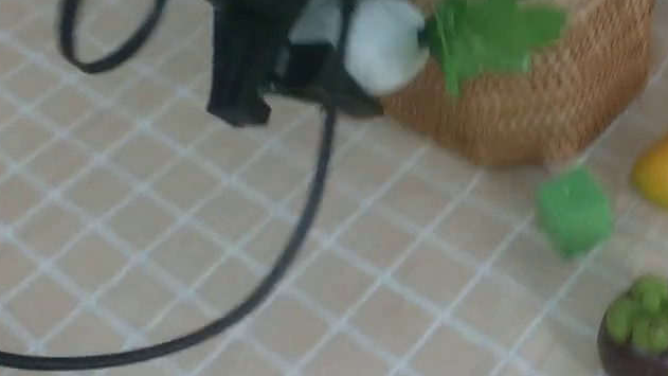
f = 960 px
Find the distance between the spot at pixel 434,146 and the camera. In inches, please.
26.0 in
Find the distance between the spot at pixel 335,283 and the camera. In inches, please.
23.6 in
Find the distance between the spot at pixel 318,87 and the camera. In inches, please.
17.7 in
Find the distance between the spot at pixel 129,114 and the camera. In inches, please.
29.5 in
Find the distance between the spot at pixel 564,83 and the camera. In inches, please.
22.6 in
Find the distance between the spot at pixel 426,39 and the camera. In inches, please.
19.0 in
